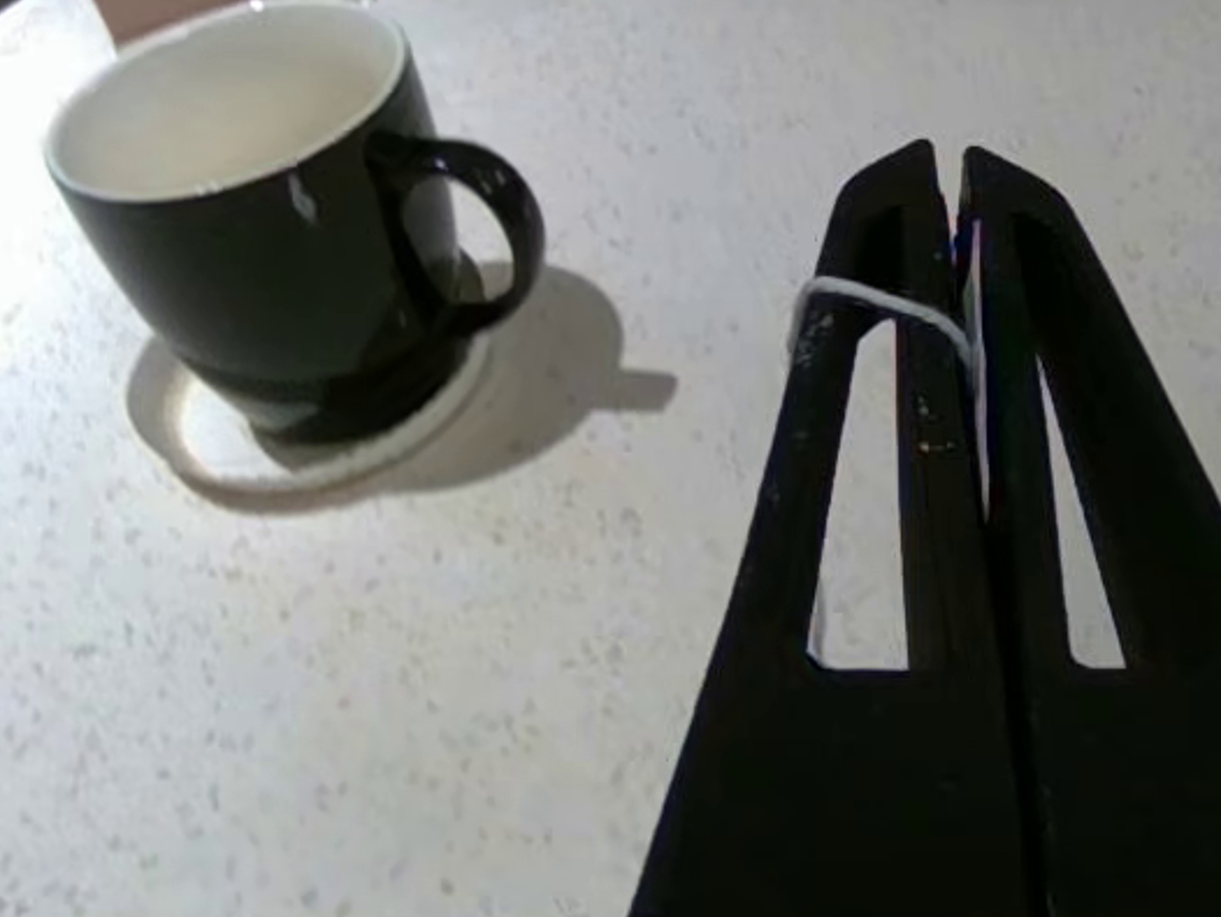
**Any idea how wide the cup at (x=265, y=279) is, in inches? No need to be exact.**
About 5 in, judging by the image.

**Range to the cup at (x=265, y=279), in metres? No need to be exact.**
About 0.37 m from the camera.

